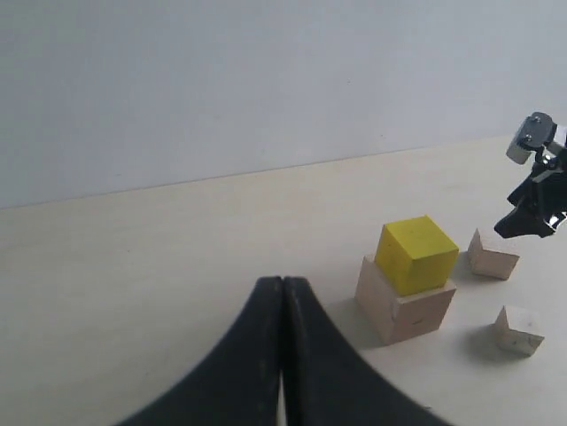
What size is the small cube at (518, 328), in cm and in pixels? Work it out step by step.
True size ≈ 5.2 cm
Edge pixels: (513, 351), (524, 309)
Apparent size = √((524 − 513)² + (351 − 309)²) = 43 px
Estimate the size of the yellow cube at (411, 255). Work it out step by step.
True size ≈ 9.2 cm
Edge pixels: (377, 264), (456, 245)
Apparent size = √((456 − 377)² + (264 − 245)²) = 81 px
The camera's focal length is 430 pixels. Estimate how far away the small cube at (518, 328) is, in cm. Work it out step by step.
Depth = focal length × true size / apparent size = 430 × 5.2 / 43 = 52.0 cm
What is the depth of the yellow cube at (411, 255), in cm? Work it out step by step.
Depth = focal length × true size / apparent size = 430 × 9.2 / 81 = 48.8 cm
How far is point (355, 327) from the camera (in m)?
0.55
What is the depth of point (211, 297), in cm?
57.4
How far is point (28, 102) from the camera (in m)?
0.62
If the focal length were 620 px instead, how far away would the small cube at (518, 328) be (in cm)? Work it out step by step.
Depth = focal length × true size / apparent size = 620 × 5.2 / 43 = 75.0 cm
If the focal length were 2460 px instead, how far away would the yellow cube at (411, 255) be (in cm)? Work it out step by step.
Depth = focal length × true size / apparent size = 2460 × 9.2 / 81 = 279.4 cm
